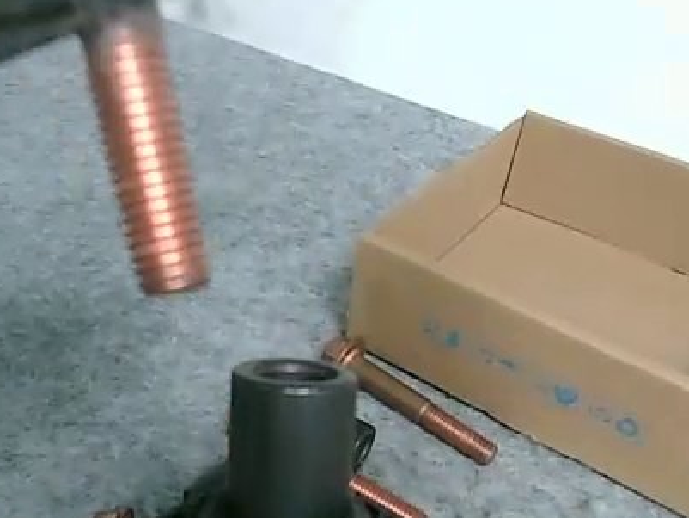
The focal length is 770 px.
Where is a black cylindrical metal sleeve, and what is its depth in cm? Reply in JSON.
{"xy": [291, 437], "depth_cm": 11.1}
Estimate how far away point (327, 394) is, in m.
0.11
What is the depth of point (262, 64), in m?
0.52
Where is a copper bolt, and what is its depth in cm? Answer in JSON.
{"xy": [423, 408], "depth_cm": 28.2}
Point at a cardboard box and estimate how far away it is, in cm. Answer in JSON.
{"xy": [614, 296], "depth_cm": 34.9}
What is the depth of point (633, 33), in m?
0.40
